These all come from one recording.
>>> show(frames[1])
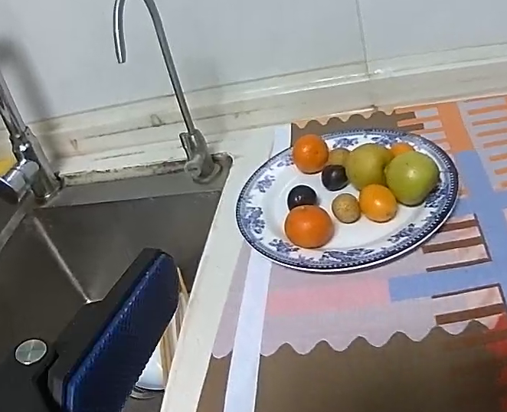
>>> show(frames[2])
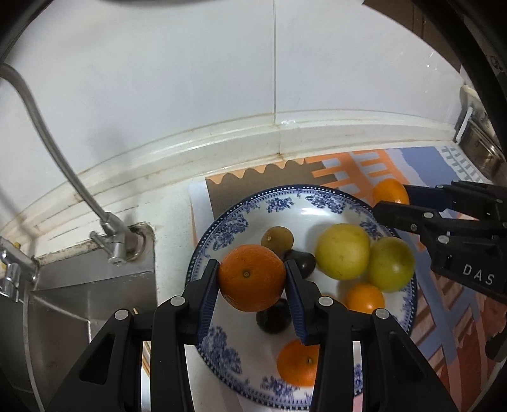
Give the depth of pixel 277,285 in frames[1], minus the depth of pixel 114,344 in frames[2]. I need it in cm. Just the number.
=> 35.3
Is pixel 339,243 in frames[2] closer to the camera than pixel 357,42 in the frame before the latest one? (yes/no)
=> Yes
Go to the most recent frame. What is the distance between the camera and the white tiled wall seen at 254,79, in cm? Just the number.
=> 18.5
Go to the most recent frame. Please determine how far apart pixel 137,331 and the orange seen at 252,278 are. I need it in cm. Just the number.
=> 6.2
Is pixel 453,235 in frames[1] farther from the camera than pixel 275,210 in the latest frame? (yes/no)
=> Yes
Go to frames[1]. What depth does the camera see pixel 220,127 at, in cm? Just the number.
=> 64.6
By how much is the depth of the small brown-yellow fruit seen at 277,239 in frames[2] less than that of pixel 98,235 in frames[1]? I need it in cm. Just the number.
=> 40.4
